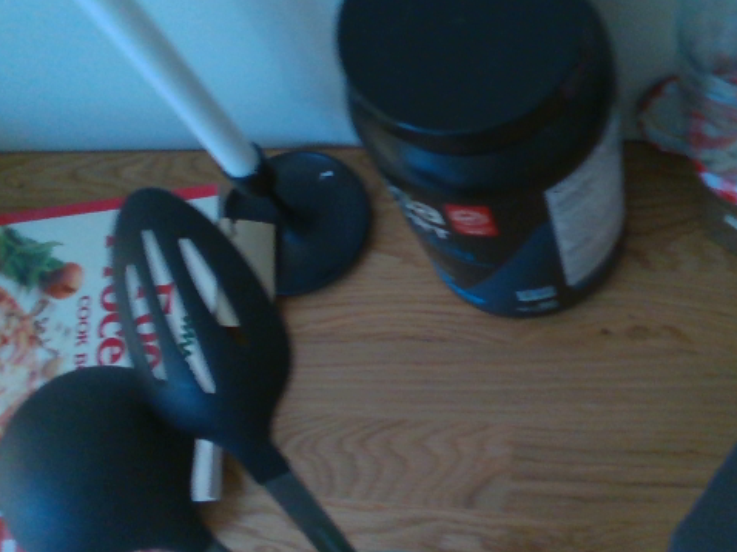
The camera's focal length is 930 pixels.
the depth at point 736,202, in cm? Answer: Somewhere near 48.0 centimetres.
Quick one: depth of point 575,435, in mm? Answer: Somewhere near 541 millimetres.
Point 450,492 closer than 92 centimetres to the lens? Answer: yes
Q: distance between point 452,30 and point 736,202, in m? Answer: Close to 0.199 metres.
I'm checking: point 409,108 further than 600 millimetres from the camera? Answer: no
